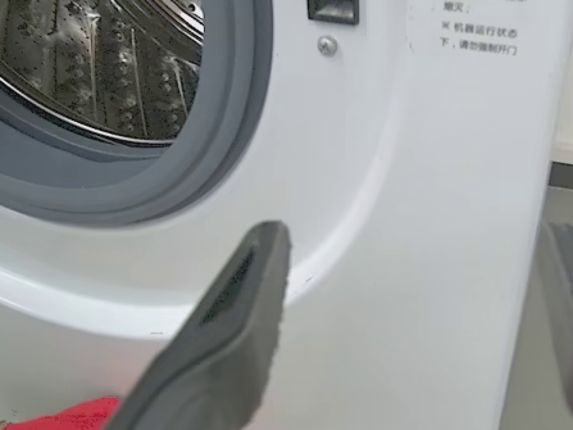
The camera sees point (390, 49) at a depth of 261 mm.
From where the picture was taken, point (185, 148) is about 350 mm away.
The z-distance from the camera to point (221, 312) is 93 mm.
Of point (107, 257) and point (294, 30), the one in front from the camera's view is point (294, 30).
As the crow flies, point (390, 49) to point (294, 30) is 48 mm.
The distance from the camera to point (467, 304) is 315 mm.
Measured from the camera, point (291, 107) is 311 mm away.
A string stretched from point (221, 312) to point (107, 257) would measure 376 mm.
